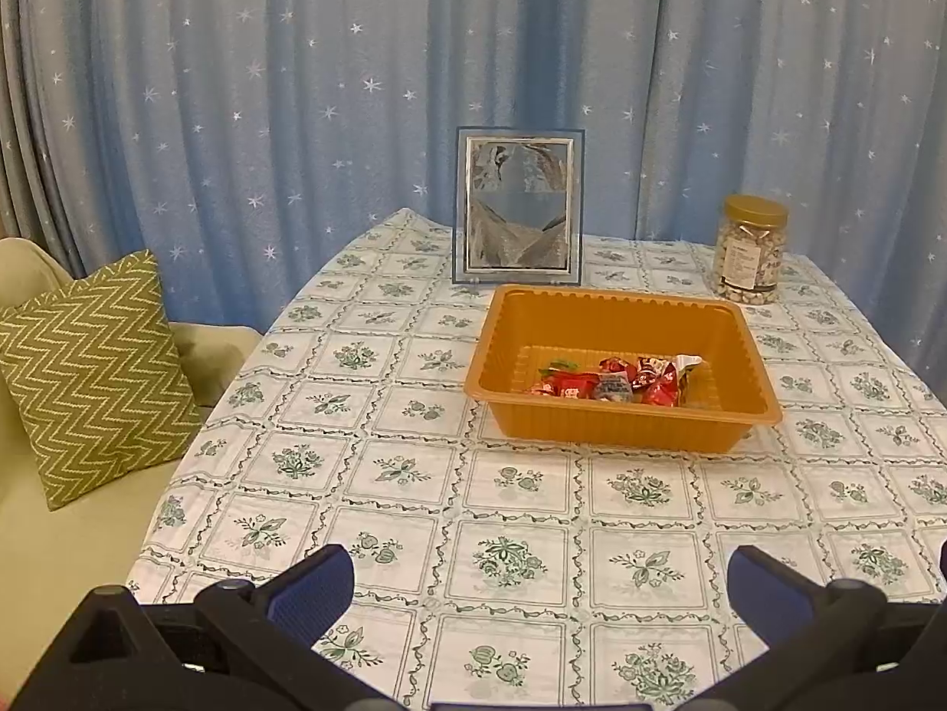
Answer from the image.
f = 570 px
If someone looks at a mirrored copy of this photo, which side, left or right, should they search for the gold lid? Answer: left
After a horizontal flip of this frame, like a selfie preview, where would the gold lid appear: right or left? Answer: left
